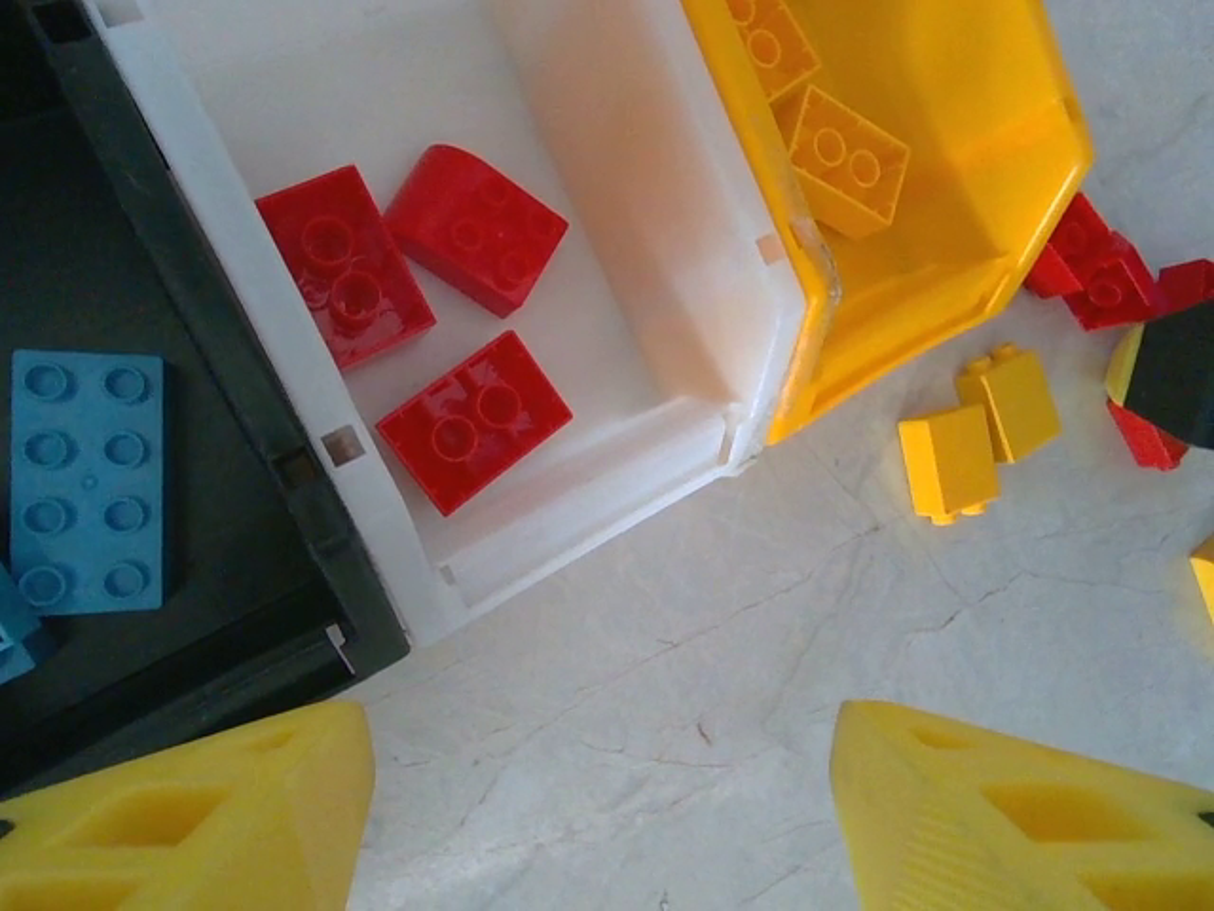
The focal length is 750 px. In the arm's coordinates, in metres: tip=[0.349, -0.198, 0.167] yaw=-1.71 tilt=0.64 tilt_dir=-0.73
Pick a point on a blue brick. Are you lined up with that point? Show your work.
Blue brick: at (86, 479)
Going straight down, the gripper lands at: (441, 623)
Gap right in the image ≈ -0.083 m
Gap up in the image ≈ 0.038 m
Image right, in the arm's axes = (cos(yaw), sin(yaw)) = (cos(-1.71), sin(-1.71)) = (-0.139, -0.990)
Image up, in the arm's axes = (-sin(yaw), cos(yaw)) = (0.990, -0.139)
Move = gap right * image right + gap up * image up = -0.083 * (-0.139, -0.990) + 0.038 * (0.990, -0.139) = (0.049, 0.077) m
Target = tip + move = (0.349, -0.198) + (0.049, 0.077) = (0.398, -0.121) m
Distance to move = sqrt(0.049^2 + 0.077^2) = 0.091 m
Lined up (within 0.02 m)? 0.091 >= 0.02, so no
